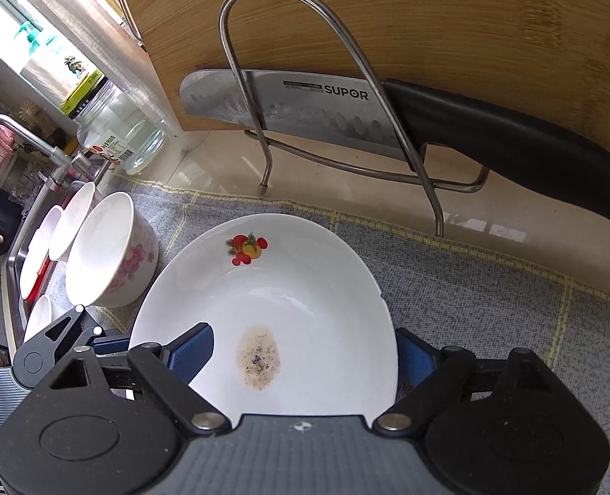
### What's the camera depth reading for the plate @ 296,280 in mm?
183 millimetres

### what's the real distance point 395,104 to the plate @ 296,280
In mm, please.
110 millimetres

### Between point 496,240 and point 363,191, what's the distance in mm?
90 millimetres

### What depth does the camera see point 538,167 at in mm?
90 millimetres

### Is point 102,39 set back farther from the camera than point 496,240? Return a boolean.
true

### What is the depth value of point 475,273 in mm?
148 millimetres

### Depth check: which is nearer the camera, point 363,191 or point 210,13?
point 210,13

